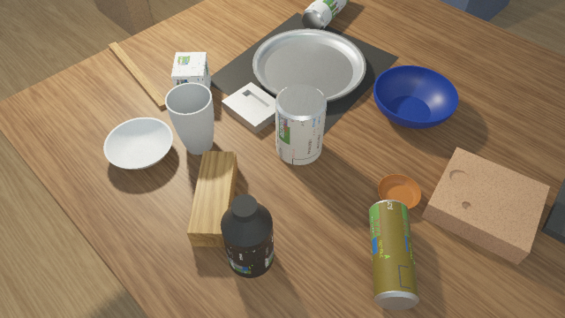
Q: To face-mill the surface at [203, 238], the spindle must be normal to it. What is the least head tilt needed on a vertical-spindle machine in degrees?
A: 90°
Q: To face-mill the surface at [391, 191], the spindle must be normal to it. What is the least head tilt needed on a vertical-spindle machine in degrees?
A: 0°
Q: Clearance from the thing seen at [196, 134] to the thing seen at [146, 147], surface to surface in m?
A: 0.010 m
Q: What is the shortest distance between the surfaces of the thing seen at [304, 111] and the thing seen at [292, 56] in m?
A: 0.053 m
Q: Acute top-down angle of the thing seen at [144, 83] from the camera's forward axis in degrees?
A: 38°
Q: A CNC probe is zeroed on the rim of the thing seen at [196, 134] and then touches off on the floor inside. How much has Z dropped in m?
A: 0.102 m
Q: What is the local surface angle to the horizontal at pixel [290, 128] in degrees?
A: 90°
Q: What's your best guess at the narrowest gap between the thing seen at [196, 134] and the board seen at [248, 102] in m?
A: 0.054 m
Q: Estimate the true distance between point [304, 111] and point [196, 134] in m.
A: 0.168 m
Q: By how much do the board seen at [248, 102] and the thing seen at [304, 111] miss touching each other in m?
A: 0.037 m
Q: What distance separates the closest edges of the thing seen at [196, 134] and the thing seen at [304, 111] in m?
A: 0.094 m
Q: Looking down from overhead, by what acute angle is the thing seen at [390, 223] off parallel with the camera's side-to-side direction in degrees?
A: 85°
